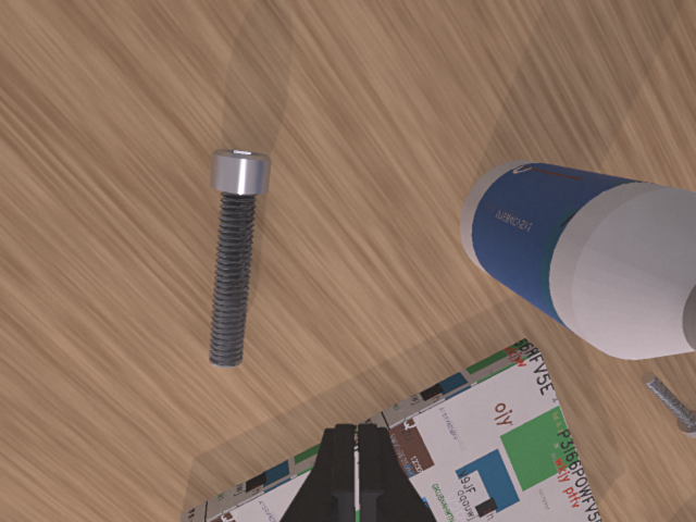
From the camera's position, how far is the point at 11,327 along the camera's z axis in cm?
24.0

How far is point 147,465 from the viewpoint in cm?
27.1

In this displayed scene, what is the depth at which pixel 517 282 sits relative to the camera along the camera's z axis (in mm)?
218

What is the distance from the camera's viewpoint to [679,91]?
0.884 ft

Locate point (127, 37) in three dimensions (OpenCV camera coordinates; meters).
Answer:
(-0.089, -0.091, 0.218)

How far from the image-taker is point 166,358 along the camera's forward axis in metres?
0.258

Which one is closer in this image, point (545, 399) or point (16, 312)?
point (16, 312)

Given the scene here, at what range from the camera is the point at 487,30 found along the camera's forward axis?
24.4 centimetres

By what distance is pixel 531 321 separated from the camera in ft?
0.951

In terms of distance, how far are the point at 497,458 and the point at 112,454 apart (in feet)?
0.654

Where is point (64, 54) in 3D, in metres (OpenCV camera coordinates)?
(-0.113, -0.083, 0.215)

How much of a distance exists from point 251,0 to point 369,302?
146 millimetres

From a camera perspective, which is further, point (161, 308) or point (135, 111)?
point (161, 308)

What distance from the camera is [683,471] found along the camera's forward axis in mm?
341

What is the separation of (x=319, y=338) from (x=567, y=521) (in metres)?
0.186

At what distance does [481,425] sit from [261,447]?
0.116 m

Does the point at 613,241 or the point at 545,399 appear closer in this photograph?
the point at 613,241

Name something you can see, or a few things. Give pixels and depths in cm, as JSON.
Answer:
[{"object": "bolt", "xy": [234, 248], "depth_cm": 23.1}, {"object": "bottle", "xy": [591, 252], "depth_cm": 17.1}]
